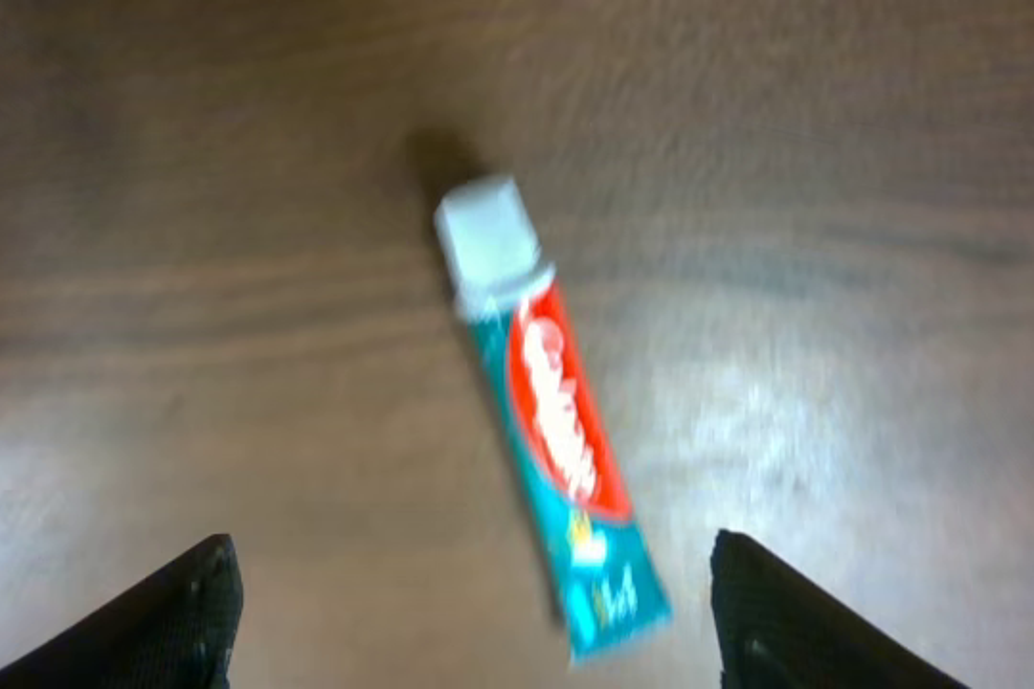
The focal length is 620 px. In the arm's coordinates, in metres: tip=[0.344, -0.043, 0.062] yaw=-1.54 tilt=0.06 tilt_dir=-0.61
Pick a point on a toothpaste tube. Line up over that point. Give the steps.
Toothpaste tube: pixel (609, 592)
Spot straight below the gripper: (453, 374)
Gap right in the image ≈ 0.043 m
Gap up in the image ≈ -0.060 m
Image right, in the arm's axes = (cos(yaw), sin(yaw)) = (cos(-1.54), sin(-1.54)) = (0.031, -1.000)
Image up, in the arm's axes = (-sin(yaw), cos(yaw)) = (1.000, 0.031)
Move = gap right * image right + gap up * image up = 0.043 * (0.031, -1.000) + (-0.060) * (1.000, 0.031) = (-0.059, -0.045) m
Target = tip + move = (0.344, -0.043) + (-0.059, -0.045) = (0.285, -0.088) m
Length of the move = sqrt((-0.059)^2 + (-0.045)^2) = 0.074 m
Lined up before moving (within 0.02 m)? 0.074 >= 0.02, so no
